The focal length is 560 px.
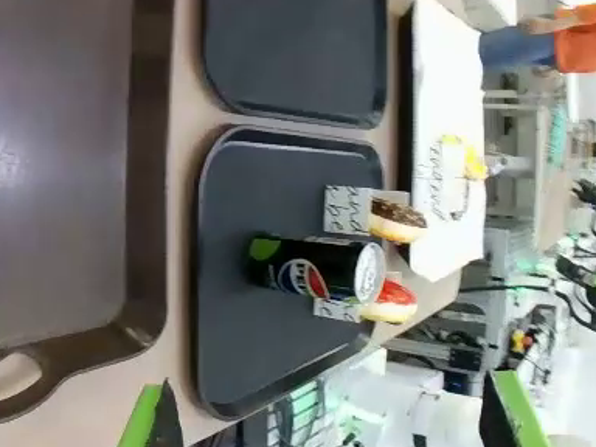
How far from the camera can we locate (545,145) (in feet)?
7.655

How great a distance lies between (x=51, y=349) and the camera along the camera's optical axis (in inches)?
13.15

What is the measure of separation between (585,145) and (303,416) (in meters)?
2.473

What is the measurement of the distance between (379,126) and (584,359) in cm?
238.3

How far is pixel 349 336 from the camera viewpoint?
0.697 metres

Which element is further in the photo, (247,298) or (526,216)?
(526,216)

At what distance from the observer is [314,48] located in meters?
0.569

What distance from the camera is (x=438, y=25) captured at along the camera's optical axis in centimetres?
79.5

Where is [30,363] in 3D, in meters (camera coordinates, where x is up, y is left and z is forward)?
(-0.088, 0.169, 0.319)

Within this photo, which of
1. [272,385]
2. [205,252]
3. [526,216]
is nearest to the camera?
[205,252]

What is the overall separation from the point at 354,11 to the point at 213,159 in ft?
0.992

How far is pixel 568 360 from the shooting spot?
2.566m

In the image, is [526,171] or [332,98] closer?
[332,98]

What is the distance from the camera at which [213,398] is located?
1.570 feet

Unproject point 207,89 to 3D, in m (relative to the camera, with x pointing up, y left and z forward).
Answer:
(0.110, 0.075, 0.447)

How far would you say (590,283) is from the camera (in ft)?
3.121

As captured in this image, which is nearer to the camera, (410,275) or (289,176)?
(289,176)

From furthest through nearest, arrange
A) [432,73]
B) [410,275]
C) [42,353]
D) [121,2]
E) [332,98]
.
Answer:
[410,275], [432,73], [332,98], [121,2], [42,353]

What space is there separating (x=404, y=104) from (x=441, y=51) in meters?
0.108

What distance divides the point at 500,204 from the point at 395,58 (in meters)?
2.093

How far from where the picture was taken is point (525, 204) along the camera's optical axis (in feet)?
8.291

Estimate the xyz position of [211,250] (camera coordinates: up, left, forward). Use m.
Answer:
(-0.023, 0.072, 0.466)

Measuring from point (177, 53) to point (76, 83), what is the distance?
101 mm
